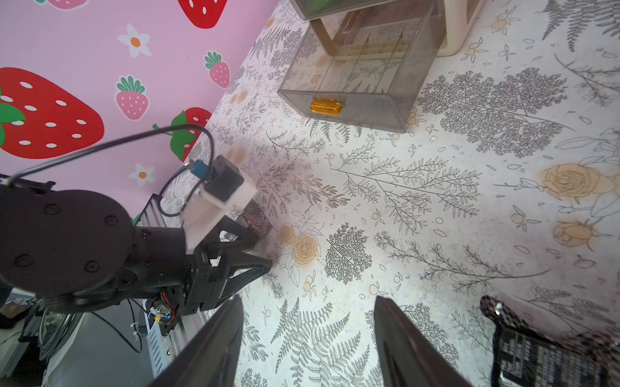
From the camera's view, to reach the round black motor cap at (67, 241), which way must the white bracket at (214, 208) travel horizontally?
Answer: Left
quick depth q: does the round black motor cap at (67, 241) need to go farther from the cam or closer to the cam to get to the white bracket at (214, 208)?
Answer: Farther
